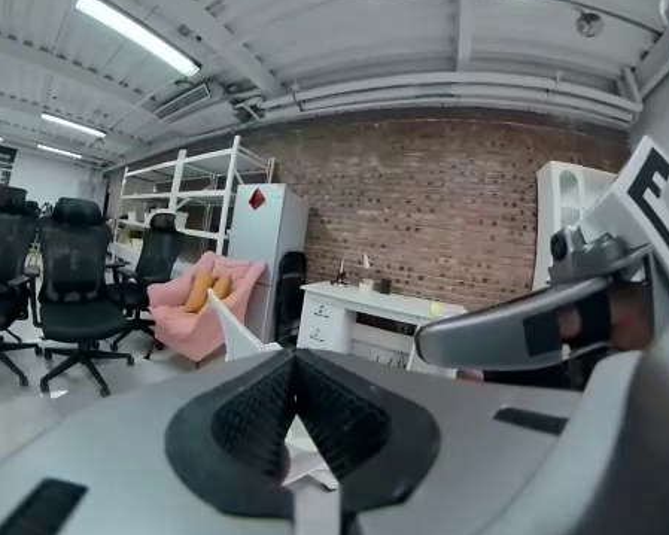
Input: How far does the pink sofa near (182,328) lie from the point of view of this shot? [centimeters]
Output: Approx. 118.1 cm
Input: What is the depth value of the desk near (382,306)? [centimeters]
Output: Approx. 152.9 cm
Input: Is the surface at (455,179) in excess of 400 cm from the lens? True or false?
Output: False
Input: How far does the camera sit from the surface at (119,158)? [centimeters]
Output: Approx. 354.0 cm
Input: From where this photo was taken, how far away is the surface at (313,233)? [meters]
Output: Approx. 2.282 m
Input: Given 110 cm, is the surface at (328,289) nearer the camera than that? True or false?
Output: False
